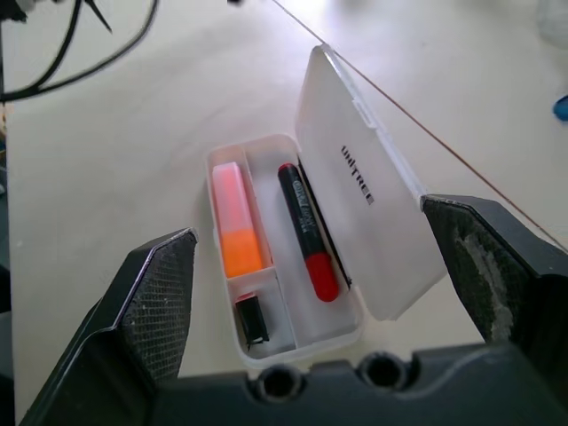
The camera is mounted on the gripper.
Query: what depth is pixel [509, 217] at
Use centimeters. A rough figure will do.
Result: Approximately 7 centimeters.
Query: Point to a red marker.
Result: [307, 231]
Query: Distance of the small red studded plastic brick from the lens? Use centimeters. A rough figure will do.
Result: I don't see any small red studded plastic brick in this image.
